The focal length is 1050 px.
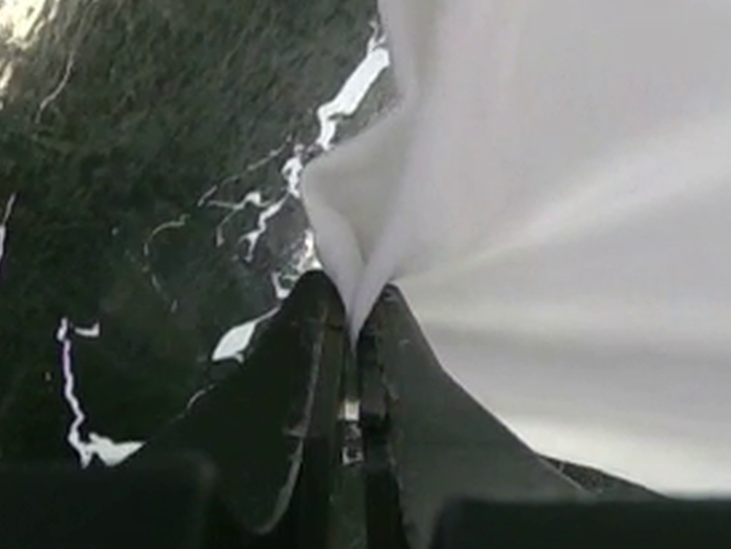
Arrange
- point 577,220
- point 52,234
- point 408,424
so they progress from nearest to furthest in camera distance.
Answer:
point 408,424 → point 577,220 → point 52,234

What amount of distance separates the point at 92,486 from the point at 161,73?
8.85 inches

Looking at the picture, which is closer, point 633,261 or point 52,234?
point 633,261

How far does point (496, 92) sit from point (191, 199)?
84mm

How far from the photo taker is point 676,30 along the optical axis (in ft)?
0.757

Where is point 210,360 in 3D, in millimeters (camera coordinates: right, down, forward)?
(-43, 23, 294)

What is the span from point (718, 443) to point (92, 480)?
0.264 metres

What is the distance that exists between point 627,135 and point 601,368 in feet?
0.198

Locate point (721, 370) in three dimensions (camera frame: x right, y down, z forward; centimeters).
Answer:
(9.0, 2.4, 26.7)

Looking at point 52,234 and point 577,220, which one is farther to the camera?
point 52,234

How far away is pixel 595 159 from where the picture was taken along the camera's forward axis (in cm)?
24.3

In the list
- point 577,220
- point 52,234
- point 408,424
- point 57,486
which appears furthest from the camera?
point 52,234

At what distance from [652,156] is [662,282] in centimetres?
3.2

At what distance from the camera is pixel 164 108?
25.4 centimetres

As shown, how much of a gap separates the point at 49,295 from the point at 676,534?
10.53 inches

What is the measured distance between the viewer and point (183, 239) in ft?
0.898

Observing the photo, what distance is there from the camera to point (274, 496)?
0.243 feet

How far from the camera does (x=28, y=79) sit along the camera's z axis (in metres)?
0.251

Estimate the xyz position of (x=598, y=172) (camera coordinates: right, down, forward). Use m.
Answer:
(0.055, -0.024, 0.244)

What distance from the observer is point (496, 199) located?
243 millimetres

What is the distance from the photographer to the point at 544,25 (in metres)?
0.229

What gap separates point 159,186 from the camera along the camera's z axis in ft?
0.870

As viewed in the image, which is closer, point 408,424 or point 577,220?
point 408,424
